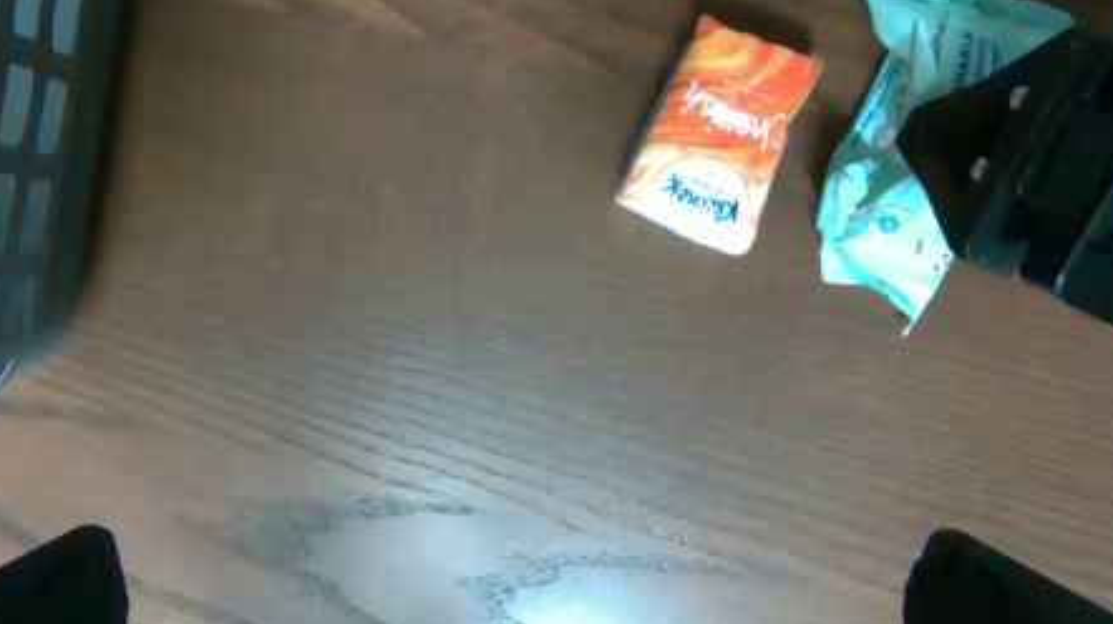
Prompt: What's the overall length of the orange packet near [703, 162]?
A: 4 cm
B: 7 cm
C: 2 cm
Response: B

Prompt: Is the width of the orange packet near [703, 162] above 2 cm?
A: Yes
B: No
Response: A

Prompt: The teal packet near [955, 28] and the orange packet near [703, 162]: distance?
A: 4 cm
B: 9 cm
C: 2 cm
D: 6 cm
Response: B

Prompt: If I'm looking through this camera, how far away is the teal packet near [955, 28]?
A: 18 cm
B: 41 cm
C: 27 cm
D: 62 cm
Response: C

